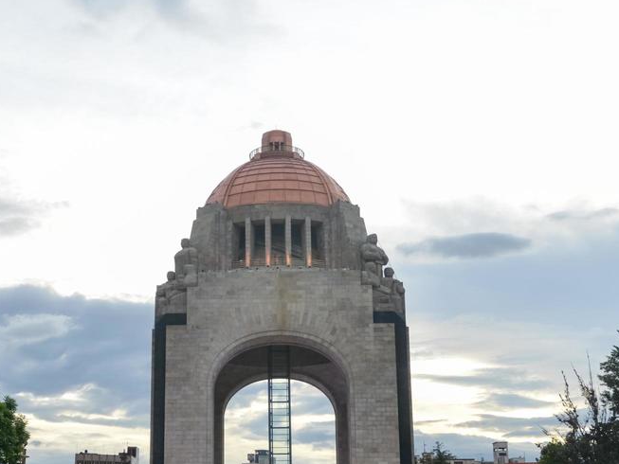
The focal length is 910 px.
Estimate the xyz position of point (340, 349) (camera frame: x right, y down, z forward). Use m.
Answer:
(1.64, 6.19, 47.61)

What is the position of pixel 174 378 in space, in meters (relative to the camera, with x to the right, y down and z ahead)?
(-7.01, 7.61, 46.89)

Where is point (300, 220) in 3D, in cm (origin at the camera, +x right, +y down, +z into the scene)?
(-50, -66, 5293)

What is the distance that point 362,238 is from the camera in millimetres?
53230

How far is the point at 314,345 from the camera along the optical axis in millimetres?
47965

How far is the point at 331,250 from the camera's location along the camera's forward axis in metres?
52.4

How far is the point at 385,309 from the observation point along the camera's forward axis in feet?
160

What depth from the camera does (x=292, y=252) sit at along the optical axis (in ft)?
175

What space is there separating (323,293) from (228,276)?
17.0 ft

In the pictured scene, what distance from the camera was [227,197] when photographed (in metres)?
54.7

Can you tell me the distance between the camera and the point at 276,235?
53742mm

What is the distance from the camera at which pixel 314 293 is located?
48.4 m

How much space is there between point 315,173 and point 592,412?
72.8 ft

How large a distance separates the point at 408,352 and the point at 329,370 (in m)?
7.35

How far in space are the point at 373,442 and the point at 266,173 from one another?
59.3ft

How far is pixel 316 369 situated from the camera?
55465 millimetres
